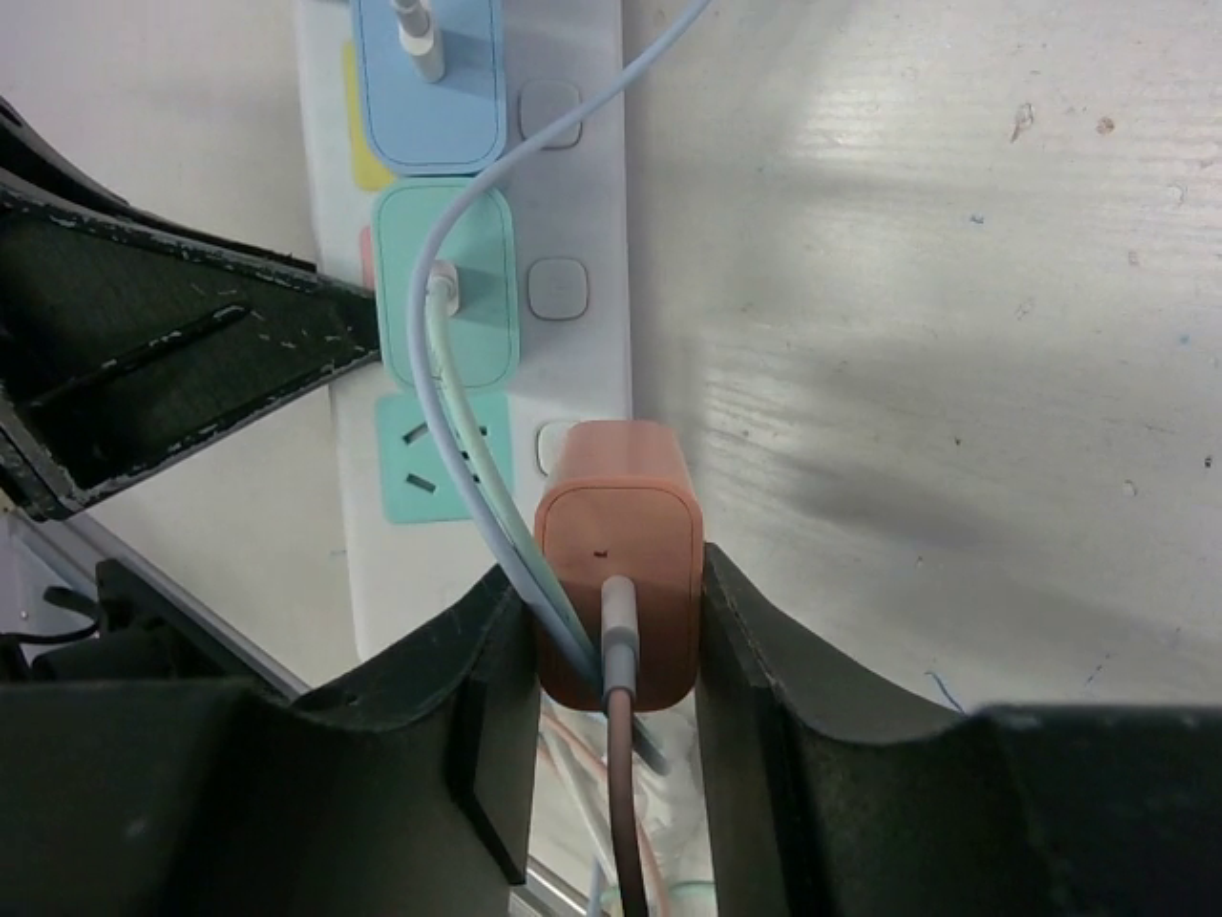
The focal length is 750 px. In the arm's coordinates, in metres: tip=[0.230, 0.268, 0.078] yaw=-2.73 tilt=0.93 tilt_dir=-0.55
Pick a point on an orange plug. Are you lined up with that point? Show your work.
Orange plug: pixel (621, 545)
Going straight down, the gripper lands at: (771, 506)
Gap right in the picture ≈ 0.020 m, after correcting for the viewing angle (in raw pixels, the point is left of the landing spot)
Gap up in the picture ≈ 0.012 m, after correcting for the viewing angle (in raw pixels, the point is below the landing spot)
Picture right, in the arm's axes = (cos(yaw), sin(yaw)) = (cos(-2.73), sin(-2.73)) = (-0.916, -0.400)
Picture up, in the arm's axes = (-sin(yaw), cos(yaw)) = (0.400, -0.916)
Move = gap right × picture right + gap up × picture up = 0.020 × (-0.916, -0.400) + 0.012 × (0.400, -0.916) = (-0.014, -0.019) m
Goal = tip + move = (0.230, 0.268) + (-0.014, -0.019) = (0.216, 0.249) m
Length of the move = √((-0.014)² + (-0.019)²) = 0.024 m
Lined up (within 0.02 m)? 0.024 ≥ 0.02, so no
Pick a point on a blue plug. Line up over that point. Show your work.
Blue plug: pixel (430, 86)
Going straight down, the gripper lands at: (771, 506)
Gap right in the picture ≈ -0.030 m
Gap up in the picture ≈ 0.091 m
Picture right, in the arm's axes = (cos(yaw), sin(yaw)) = (cos(-2.73), sin(-2.73)) = (-0.916, -0.400)
Picture up, in the arm's axes = (-sin(yaw), cos(yaw)) = (0.400, -0.916)
Move = gap right × picture right + gap up × picture up = -0.030 × (-0.916, -0.400) + 0.091 × (0.400, -0.916) = (0.064, -0.071) m
Goal = tip + move = (0.230, 0.268) + (0.064, -0.071) = (0.294, 0.197) m
Length of the move = √(0.064² + (-0.071)²) = 0.096 m
Lined up already (within 0.02 m)? 0.096 ≥ 0.02, so no
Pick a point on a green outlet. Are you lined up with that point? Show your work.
Green outlet: pixel (424, 461)
Going straight down, the gripper lands at: (771, 506)
Gap right in the picture ≈ -0.070 m
Gap up in the picture ≈ 0.013 m
Picture right, in the arm's axes = (cos(yaw), sin(yaw)) = (cos(-2.73), sin(-2.73)) = (-0.916, -0.400)
Picture up, in the arm's axes = (-sin(yaw), cos(yaw)) = (0.400, -0.916)
Move = gap right × picture right + gap up × picture up = -0.070 × (-0.916, -0.400) + 0.013 × (0.400, -0.916) = (0.069, 0.016) m
Goal = tip + move = (0.230, 0.268) + (0.069, 0.016) = (0.299, 0.284) m
Length of the move = √(0.069² + 0.016²) = 0.071 m
Lined up (within 0.02 m)? 0.071 ≥ 0.02, so no
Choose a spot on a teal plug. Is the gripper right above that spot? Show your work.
Teal plug: pixel (443, 277)
Going straight down, the gripper lands at: (771, 506)
Gap right in the picture ≈ -0.032 m
Gap up in the picture ≈ 0.055 m
Picture right, in the arm's axes = (cos(yaw), sin(yaw)) = (cos(-2.73), sin(-2.73)) = (-0.916, -0.400)
Picture up, in the arm's axes = (-sin(yaw), cos(yaw)) = (0.400, -0.916)
Move = gap right × picture right + gap up × picture up = -0.032 × (-0.916, -0.400) + 0.055 × (0.400, -0.916) = (0.051, -0.038) m
Goal = tip + move = (0.230, 0.268) + (0.051, -0.038) = (0.281, 0.230) m
Length of the move = √(0.051² + (-0.038)²) = 0.064 m
Lined up (within 0.02 m)? 0.064 ≥ 0.02, so no
